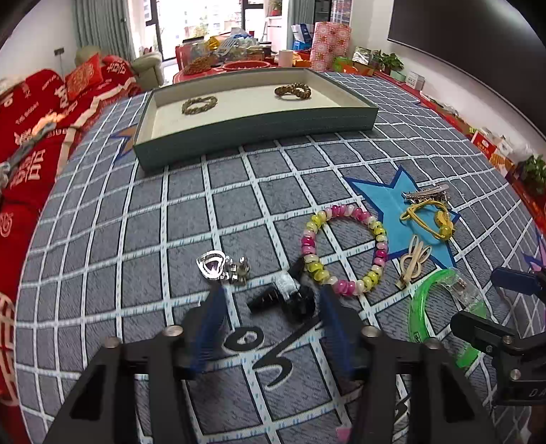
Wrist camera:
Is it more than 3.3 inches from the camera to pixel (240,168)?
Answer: yep
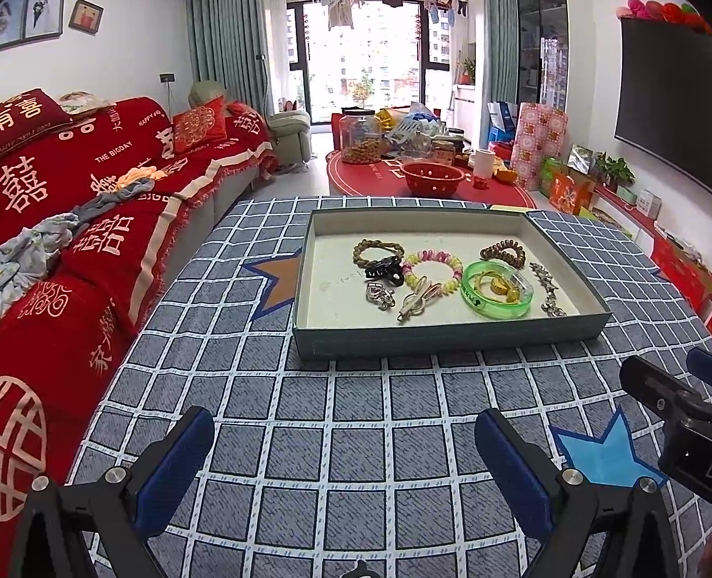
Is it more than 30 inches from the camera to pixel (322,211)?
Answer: nope
